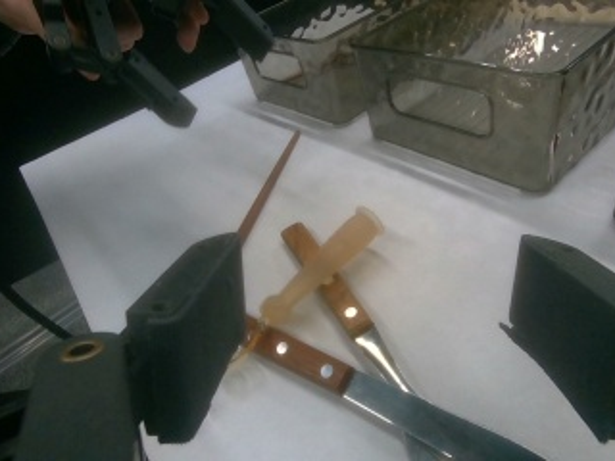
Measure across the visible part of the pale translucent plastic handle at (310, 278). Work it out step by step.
Actual span ≈ 8.3 cm
Opposite edges: (265, 324), (373, 215)
Span in pixels = √((373 − 265)² + (324 − 215)²) = 153 px
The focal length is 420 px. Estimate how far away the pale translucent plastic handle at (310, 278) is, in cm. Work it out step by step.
Depth = focal length × actual span ÷ span in pixels = 420 × 8.3 ÷ 153 = 22.8 cm
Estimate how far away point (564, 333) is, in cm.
8.0
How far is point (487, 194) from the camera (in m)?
0.261
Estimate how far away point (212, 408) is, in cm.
19.7
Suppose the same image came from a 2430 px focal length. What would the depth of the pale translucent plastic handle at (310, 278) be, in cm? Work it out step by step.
Depth = focal length × actual span ÷ span in pixels = 2430 × 8.3 ÷ 153 = 131.8 cm
